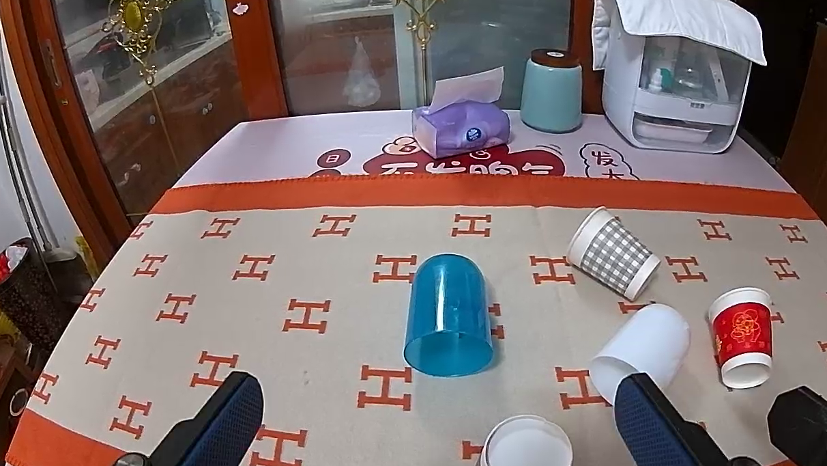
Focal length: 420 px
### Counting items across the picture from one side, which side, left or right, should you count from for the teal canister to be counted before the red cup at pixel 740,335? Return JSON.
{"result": "left"}

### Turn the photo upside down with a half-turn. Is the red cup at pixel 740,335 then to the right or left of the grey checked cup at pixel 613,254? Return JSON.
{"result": "left"}

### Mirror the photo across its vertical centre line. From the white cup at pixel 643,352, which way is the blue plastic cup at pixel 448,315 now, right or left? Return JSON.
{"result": "right"}

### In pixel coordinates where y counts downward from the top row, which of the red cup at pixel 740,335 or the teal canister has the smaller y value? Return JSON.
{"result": "the teal canister"}

